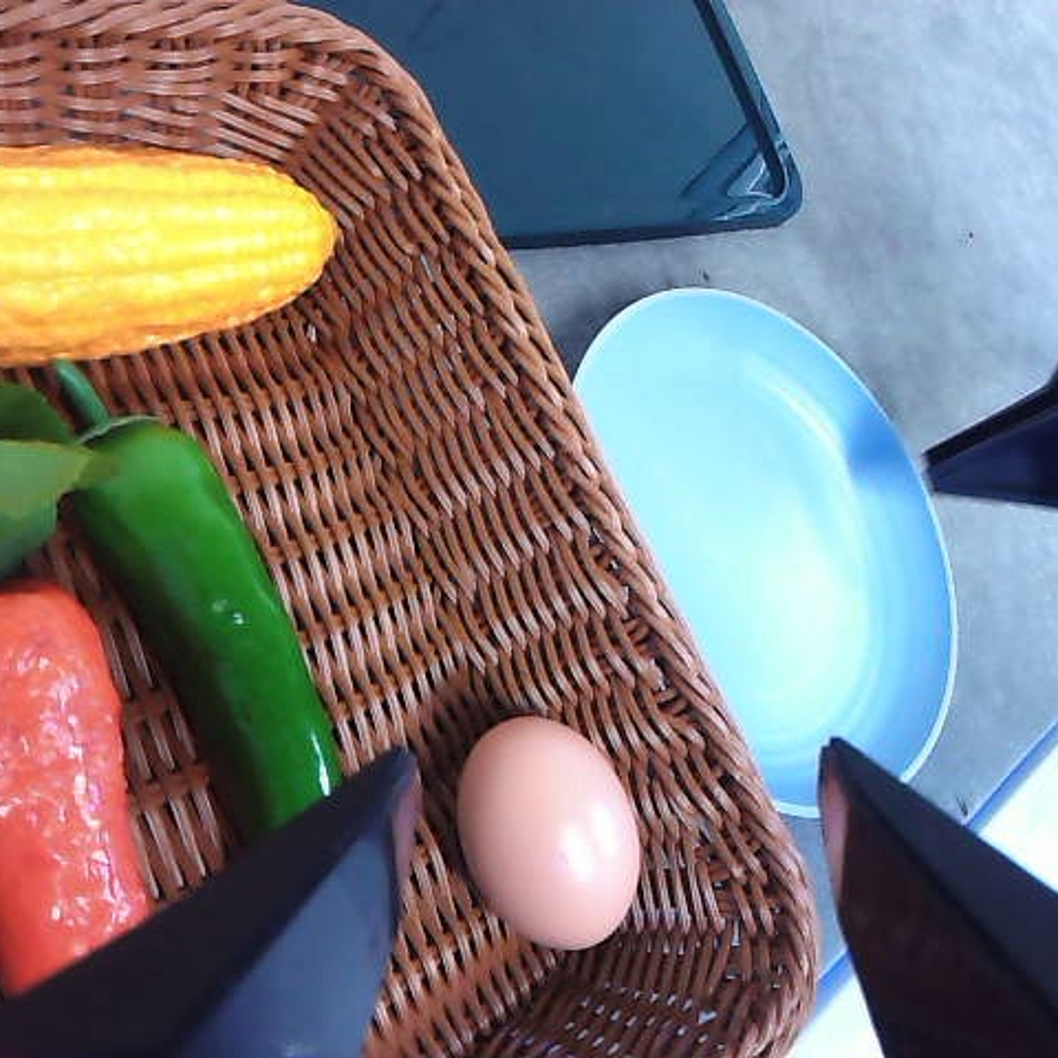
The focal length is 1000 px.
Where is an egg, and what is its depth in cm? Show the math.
Location: (549, 834)
Edge pixels: (518, 718), (581, 949)
Apparent span = √((581 − 518)² + (949 − 718)²) = 239 px
Actual span ≈ 6.0 cm
Depth = focal length × actual span / apparent span = 1000 × 6.0 / 239 = 25.1 cm
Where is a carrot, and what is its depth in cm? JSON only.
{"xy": [18, 774], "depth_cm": 18.5}
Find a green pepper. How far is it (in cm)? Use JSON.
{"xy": [208, 620], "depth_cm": 22.0}
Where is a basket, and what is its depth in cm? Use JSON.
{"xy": [627, 660], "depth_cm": 27.5}
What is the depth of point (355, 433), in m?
0.291
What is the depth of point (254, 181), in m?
0.251
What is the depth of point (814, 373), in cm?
43.2
